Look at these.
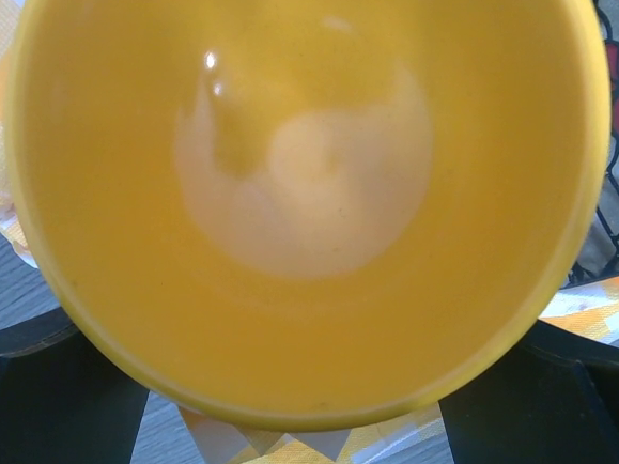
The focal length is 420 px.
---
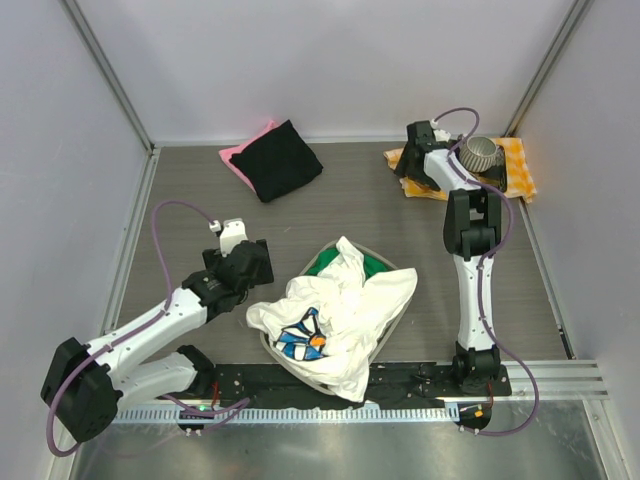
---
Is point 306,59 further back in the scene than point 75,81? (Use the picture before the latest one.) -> Yes
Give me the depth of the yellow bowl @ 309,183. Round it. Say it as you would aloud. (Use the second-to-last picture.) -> Twelve centimetres
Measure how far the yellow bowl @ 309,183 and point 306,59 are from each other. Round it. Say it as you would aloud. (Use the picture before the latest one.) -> Three centimetres
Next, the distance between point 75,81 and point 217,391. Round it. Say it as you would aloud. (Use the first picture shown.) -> Seven centimetres
